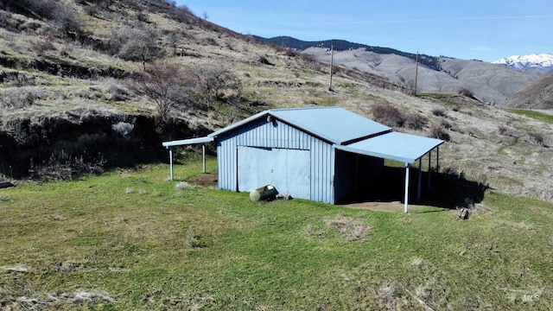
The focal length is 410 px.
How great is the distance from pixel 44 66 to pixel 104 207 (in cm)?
2112

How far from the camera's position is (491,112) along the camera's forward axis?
5528 cm

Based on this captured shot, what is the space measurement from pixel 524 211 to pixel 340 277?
33.8 ft

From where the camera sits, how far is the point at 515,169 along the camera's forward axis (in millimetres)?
25438

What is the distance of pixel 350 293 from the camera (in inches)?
369

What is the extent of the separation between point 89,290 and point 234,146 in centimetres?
1106

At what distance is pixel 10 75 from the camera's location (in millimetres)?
26906

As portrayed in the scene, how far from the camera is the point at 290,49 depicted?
78375 mm

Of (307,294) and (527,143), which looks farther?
(527,143)

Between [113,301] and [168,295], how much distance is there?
3.67 ft

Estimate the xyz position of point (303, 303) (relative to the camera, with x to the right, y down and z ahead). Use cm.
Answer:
(60, 324, 888)

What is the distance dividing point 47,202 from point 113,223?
13.3 feet

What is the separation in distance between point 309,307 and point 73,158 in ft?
56.9

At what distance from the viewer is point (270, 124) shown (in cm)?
1820

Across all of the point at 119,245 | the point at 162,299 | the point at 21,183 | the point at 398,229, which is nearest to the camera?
the point at 162,299

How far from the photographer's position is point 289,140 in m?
17.8

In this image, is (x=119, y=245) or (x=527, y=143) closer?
(x=119, y=245)

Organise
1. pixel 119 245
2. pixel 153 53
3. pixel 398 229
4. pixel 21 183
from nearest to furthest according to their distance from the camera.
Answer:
pixel 119 245 → pixel 398 229 → pixel 21 183 → pixel 153 53

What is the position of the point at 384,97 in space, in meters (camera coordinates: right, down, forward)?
(13.43, -7.28, 50.62)

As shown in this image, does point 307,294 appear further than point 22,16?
No

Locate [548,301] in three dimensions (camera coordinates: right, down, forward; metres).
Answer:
(6.24, 3.36, 9.30)

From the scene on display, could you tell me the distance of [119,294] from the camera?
8.95 meters

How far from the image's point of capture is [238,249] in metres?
11.8
